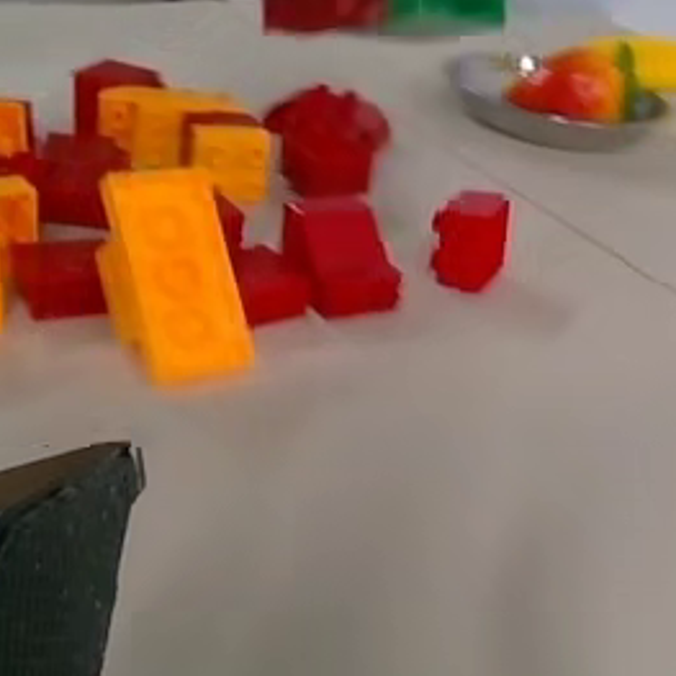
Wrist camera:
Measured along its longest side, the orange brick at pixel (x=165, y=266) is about 6.7 cm.
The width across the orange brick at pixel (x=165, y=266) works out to 3.8 cm.
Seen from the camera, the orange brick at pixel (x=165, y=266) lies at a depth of 31.7 cm.
